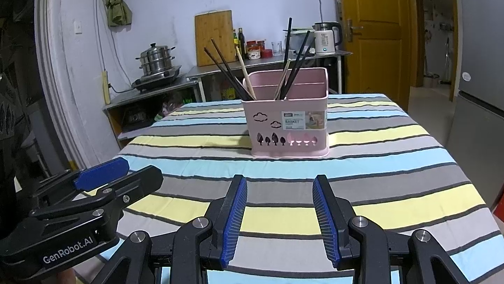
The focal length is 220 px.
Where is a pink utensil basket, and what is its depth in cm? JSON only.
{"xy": [290, 128], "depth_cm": 36.6}
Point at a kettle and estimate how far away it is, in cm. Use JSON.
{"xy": [325, 40], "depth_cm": 140.9}
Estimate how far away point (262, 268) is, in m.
0.194
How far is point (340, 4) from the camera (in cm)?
152.4
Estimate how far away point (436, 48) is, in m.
2.860
